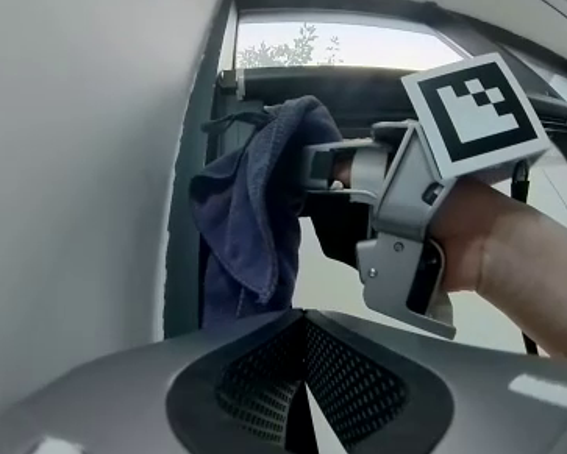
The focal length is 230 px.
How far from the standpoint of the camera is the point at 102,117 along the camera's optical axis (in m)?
0.115

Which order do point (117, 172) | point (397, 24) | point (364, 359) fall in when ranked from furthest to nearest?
point (397, 24) > point (117, 172) > point (364, 359)

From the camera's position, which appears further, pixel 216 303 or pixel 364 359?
pixel 216 303

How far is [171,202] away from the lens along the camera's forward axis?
0.203m

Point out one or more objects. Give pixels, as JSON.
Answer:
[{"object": "cloth", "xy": [252, 205]}]

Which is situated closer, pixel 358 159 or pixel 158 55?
pixel 358 159

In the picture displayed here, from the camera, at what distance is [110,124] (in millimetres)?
124

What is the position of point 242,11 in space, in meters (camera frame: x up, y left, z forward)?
(0.864, 0.180, 0.727)

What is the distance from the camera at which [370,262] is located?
13.3cm

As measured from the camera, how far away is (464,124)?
0.094m

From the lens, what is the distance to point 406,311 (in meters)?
0.124

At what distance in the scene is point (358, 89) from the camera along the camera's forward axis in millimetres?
289

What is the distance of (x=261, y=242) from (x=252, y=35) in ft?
3.448

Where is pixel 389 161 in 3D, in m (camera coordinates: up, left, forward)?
(0.039, -0.063, 0.129)

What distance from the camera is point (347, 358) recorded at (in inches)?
3.12

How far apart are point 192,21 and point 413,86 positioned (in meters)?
0.389

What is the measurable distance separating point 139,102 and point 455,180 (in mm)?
226

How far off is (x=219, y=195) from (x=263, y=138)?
6.4 centimetres
